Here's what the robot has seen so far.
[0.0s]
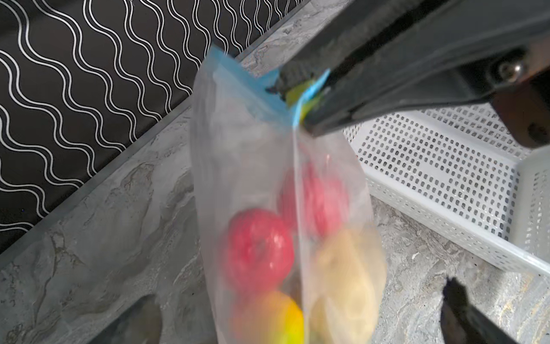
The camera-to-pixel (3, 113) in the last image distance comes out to 15.3 inches.
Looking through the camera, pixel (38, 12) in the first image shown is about 14.3 inches away.
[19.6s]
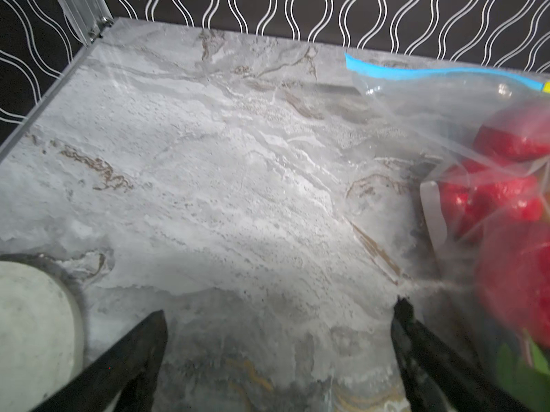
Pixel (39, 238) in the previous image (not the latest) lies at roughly 17.8 inches from the camera.
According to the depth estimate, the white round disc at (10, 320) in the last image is 5.0 inches from the camera.
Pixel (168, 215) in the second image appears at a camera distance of 6.8 inches.
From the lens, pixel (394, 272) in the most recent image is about 6.6 inches away.
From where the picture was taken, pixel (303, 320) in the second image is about 5.8 inches away.
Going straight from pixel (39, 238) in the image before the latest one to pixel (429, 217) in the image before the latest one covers 21.4 inches.
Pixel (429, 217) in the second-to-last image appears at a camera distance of 14.6 inches.
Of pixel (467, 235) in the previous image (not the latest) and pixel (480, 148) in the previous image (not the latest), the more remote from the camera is pixel (480, 148) in the previous image (not the latest).
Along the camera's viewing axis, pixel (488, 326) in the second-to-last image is 3.1 inches out.
